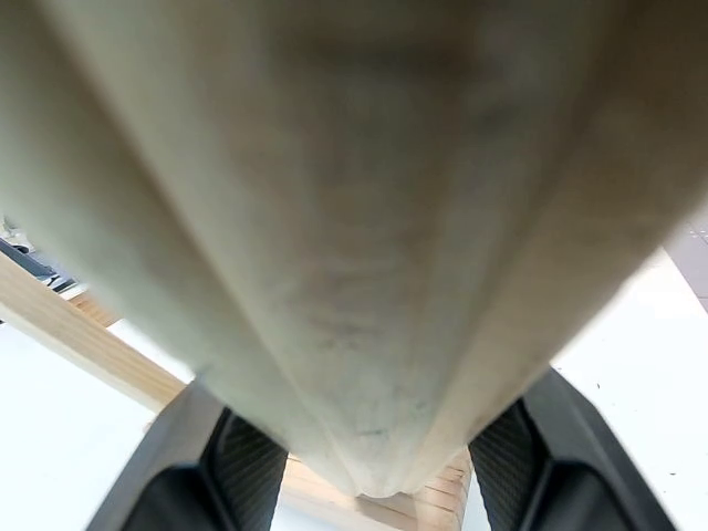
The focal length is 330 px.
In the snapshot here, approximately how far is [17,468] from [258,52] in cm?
41.5

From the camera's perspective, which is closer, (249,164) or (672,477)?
(249,164)

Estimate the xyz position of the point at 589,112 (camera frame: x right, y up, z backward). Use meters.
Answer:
(0.031, 0.025, -0.047)

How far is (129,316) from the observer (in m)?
0.057

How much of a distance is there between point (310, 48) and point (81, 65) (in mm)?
33

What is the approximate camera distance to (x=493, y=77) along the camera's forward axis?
0.046 metres

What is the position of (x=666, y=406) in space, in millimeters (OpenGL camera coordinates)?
(182, -72, -202)

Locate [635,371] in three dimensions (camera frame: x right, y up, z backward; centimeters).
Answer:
(18.3, -5.6, -22.8)

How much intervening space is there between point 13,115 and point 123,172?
18 mm

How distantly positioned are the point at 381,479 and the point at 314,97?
0.088 metres

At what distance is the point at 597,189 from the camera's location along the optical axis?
49 mm

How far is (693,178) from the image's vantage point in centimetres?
4.9

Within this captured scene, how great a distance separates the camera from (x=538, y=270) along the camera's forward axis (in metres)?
0.052

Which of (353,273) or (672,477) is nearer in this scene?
(353,273)

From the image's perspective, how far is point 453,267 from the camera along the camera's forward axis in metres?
0.051

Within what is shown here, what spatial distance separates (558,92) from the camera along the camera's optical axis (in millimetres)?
46

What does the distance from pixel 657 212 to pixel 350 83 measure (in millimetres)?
49

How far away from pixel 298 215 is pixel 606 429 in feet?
0.201

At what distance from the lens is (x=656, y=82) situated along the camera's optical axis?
0.047 metres

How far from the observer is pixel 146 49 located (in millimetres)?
46

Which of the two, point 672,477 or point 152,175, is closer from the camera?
point 152,175
